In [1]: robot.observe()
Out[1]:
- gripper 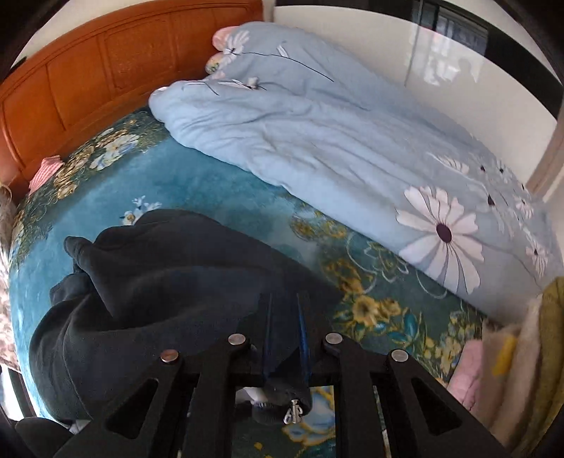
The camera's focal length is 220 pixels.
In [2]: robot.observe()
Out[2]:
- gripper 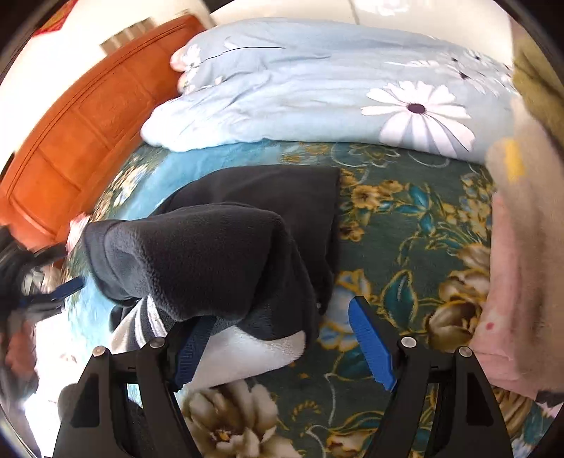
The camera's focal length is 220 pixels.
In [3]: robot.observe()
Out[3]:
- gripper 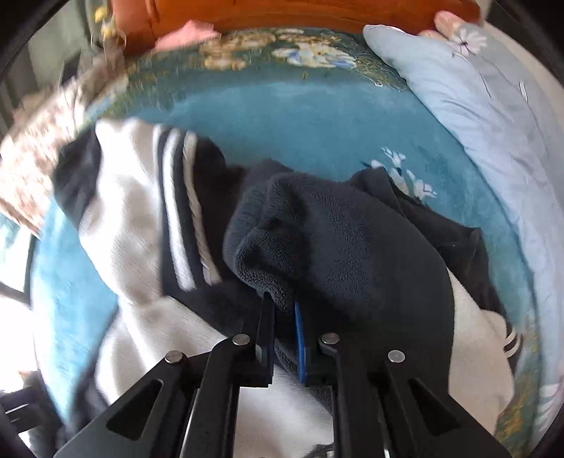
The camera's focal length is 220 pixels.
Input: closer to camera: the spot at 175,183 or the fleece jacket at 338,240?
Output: Of the two, the spot at 175,183 and the fleece jacket at 338,240, the one nearest the camera is the fleece jacket at 338,240.
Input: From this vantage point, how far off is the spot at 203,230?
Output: The camera sees the spot at 203,230 at a depth of 13.6 cm.
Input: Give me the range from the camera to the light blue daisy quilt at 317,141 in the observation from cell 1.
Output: The z-distance from the camera to the light blue daisy quilt at 317,141 in the observation from cell 1 is 41.0 cm.
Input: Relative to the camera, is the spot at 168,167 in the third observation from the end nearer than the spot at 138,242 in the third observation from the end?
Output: nope
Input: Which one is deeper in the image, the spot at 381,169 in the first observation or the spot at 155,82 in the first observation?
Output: Between the spot at 155,82 in the first observation and the spot at 381,169 in the first observation, the object deeper in the scene is the spot at 155,82 in the first observation.
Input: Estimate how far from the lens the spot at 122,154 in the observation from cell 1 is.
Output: The distance between the camera and the spot at 122,154 in the observation from cell 1 comes out to 49.4 cm.
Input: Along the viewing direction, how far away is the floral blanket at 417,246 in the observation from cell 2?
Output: The distance between the lens and the floral blanket at 417,246 in the observation from cell 2 is 20.2 cm.
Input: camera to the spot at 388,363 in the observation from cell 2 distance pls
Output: The camera is separated from the spot at 388,363 in the observation from cell 2 by 6.4 cm.
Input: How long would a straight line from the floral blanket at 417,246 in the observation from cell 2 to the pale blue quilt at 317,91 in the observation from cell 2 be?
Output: The straight-line distance between the floral blanket at 417,246 in the observation from cell 2 and the pale blue quilt at 317,91 in the observation from cell 2 is 36.0 cm.
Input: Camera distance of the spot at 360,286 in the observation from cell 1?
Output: The spot at 360,286 in the observation from cell 1 has a depth from the camera of 27.8 cm.
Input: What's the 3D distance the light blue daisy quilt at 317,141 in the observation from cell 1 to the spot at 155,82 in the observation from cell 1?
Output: Between the light blue daisy quilt at 317,141 in the observation from cell 1 and the spot at 155,82 in the observation from cell 1, the distance is 93.5 cm.
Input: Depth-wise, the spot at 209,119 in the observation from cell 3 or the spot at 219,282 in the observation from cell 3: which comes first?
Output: Of the spot at 209,119 in the observation from cell 3 and the spot at 219,282 in the observation from cell 3, nearest the camera position is the spot at 219,282 in the observation from cell 3.
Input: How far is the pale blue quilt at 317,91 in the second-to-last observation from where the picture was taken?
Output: As far as I can tell, the pale blue quilt at 317,91 in the second-to-last observation is 36.2 cm from the camera.
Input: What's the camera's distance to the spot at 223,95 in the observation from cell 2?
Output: The camera sees the spot at 223,95 in the observation from cell 2 at a depth of 49.9 cm.
